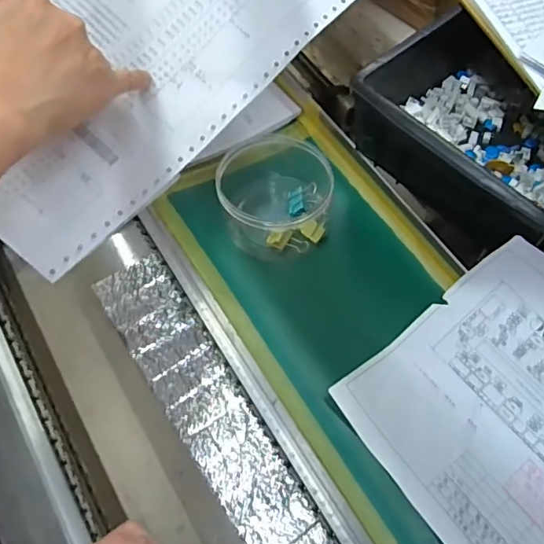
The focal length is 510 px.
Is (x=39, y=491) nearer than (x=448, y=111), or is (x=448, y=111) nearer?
(x=39, y=491)

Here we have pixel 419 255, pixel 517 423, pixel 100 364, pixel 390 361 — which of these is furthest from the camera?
pixel 100 364

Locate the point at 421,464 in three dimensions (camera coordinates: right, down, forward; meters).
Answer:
(0.111, 0.142, 0.359)

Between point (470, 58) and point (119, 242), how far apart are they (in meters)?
0.42

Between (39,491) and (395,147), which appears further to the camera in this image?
(395,147)

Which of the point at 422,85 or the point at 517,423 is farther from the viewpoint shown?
the point at 422,85

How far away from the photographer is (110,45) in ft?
1.42

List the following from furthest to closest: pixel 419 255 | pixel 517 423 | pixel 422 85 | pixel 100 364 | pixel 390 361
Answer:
pixel 100 364 → pixel 422 85 → pixel 419 255 → pixel 390 361 → pixel 517 423

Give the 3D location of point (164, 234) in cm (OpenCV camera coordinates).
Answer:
(-9.1, -3.3, 47.4)

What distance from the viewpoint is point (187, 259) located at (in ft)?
1.50

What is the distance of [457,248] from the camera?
18.88 inches

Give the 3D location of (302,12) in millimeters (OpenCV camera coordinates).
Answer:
(28, -217, 434)

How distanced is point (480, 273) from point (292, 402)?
7.06 inches

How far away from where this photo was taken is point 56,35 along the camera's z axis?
0.34 m

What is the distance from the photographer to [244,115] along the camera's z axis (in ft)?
1.73

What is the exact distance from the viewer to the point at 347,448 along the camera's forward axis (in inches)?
14.64

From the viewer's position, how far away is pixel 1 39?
327 millimetres

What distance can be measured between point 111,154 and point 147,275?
0.614 ft

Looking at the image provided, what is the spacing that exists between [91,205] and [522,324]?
34.1 centimetres

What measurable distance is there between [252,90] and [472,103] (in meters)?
0.21

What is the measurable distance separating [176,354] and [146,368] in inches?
1.21

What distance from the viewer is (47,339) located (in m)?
0.56

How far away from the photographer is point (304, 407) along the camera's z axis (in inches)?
15.18
